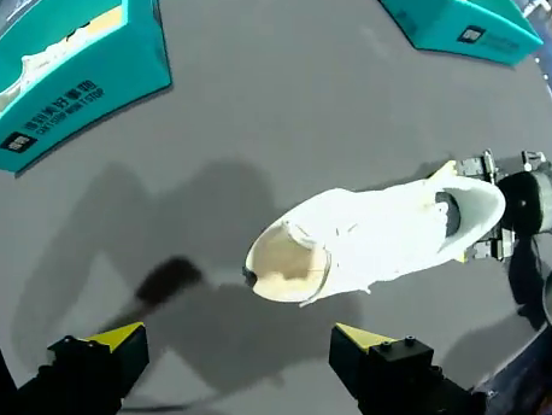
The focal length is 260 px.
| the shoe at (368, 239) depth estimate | 209mm |
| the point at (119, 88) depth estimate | 270mm |
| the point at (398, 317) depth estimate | 288mm |
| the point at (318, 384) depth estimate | 277mm |
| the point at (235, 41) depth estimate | 322mm |
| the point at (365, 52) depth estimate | 323mm |
